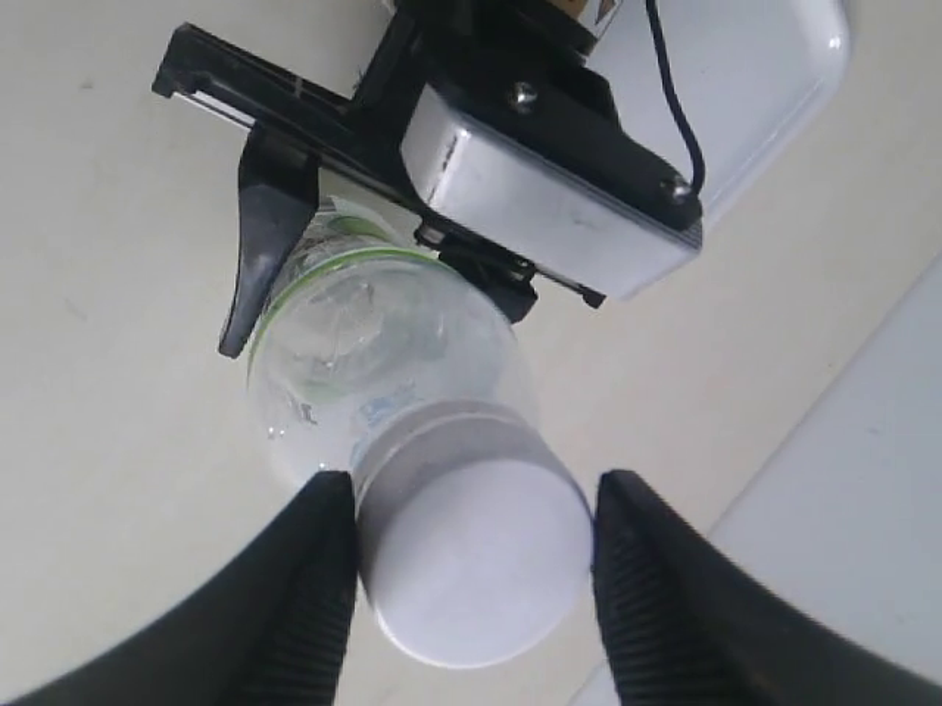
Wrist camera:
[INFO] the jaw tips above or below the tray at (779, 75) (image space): below
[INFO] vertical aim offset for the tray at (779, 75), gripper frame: up by 61 mm
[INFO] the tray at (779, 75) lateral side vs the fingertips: right
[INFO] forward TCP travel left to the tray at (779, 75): 332 mm
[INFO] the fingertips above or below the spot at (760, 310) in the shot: below
